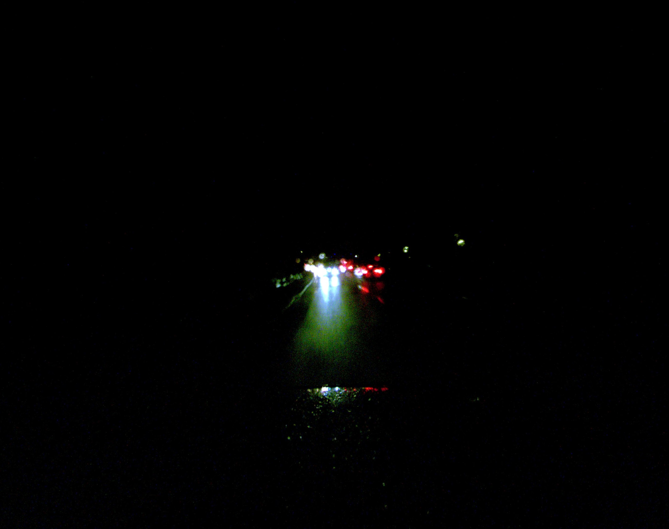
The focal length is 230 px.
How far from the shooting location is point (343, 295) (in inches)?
496

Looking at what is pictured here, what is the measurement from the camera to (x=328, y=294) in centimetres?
1320

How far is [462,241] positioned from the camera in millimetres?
62899

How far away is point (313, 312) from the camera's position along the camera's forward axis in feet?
27.7

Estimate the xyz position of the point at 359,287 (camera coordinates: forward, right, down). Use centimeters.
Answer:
(1567, 161, 133)

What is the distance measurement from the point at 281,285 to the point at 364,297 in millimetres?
6702

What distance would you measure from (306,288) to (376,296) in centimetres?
613

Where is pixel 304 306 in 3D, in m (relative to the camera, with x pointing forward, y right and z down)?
(9.69, -1.28, 1.63)

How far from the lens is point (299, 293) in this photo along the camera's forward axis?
41.7ft

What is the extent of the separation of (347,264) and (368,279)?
72.8ft

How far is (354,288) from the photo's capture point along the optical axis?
608 inches

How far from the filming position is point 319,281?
23735 mm

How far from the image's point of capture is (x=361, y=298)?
35.2 ft

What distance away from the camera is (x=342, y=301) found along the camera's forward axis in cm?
1018

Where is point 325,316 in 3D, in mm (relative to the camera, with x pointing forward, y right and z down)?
(7714, -357, 1601)
